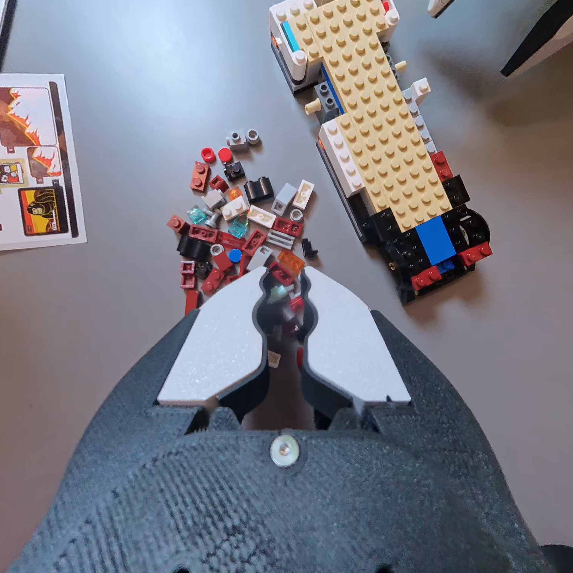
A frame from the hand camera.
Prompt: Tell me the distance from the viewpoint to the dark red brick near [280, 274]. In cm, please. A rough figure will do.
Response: 15 centimetres

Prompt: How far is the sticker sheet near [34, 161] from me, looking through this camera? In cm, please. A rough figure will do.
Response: 14 centimetres

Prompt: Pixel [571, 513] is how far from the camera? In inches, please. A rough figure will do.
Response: 6 inches

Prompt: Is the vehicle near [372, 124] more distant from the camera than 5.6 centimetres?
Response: Yes

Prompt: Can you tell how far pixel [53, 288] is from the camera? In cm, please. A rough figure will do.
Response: 14 centimetres

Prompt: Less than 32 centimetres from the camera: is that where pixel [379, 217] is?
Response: Yes

